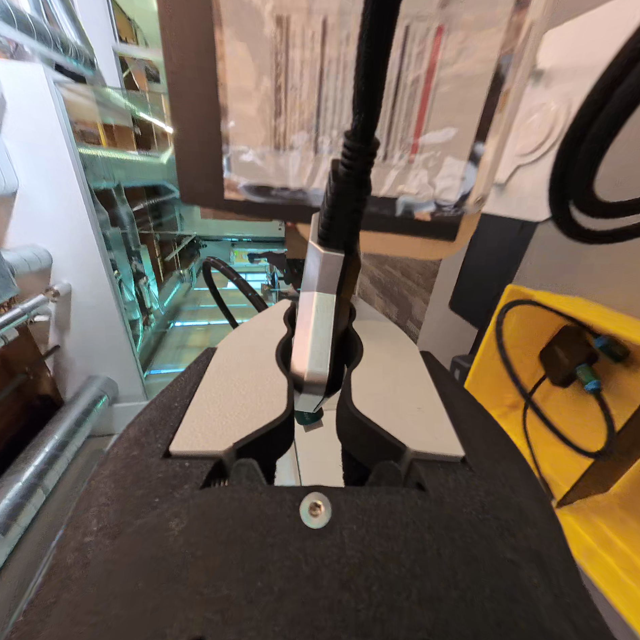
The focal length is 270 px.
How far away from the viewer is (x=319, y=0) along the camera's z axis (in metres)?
0.27

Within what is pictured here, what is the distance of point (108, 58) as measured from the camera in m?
2.68

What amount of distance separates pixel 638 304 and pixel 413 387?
37.7 cm

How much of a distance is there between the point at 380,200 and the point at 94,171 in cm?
402.2

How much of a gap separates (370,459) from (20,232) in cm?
323.3

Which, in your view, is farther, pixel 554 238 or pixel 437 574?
pixel 554 238

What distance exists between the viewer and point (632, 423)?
9.53 inches

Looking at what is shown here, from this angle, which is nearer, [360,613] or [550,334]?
[360,613]

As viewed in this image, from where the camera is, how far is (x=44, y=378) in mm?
2714

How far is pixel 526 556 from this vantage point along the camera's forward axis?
1.87 inches

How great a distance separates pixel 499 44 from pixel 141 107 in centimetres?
464.6

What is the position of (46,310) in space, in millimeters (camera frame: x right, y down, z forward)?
(-2395, -79, 2379)

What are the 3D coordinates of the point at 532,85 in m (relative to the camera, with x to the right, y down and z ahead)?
(0.299, -0.329, 0.381)

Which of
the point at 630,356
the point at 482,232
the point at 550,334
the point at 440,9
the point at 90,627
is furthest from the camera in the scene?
the point at 482,232

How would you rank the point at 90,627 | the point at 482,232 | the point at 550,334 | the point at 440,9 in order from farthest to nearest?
1. the point at 482,232
2. the point at 550,334
3. the point at 440,9
4. the point at 90,627

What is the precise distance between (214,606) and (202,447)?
0.03 metres

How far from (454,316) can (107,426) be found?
12.332ft

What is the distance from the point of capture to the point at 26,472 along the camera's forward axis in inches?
75.69

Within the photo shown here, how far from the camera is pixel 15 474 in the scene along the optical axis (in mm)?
1891

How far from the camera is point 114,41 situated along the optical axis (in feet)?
8.67

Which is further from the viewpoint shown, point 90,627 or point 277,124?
point 277,124

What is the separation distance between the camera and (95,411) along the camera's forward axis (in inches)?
101.64

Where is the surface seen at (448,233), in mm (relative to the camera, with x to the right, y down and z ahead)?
(165, -110, 347)
